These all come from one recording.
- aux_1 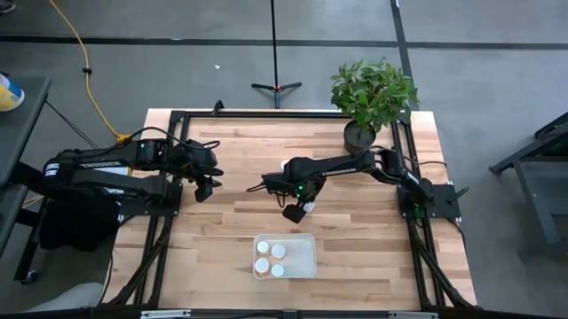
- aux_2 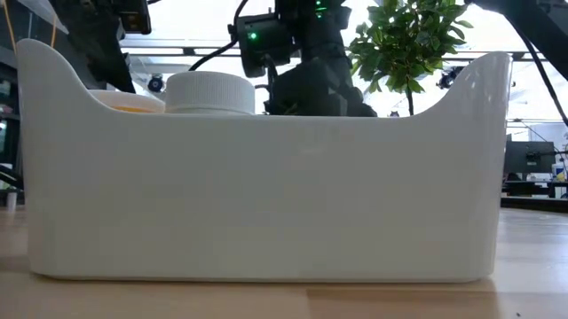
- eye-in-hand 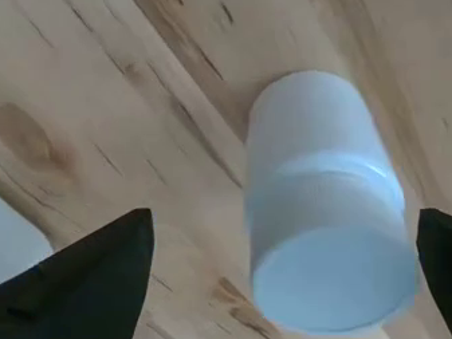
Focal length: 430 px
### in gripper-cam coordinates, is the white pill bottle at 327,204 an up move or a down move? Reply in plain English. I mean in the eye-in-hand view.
Go up.

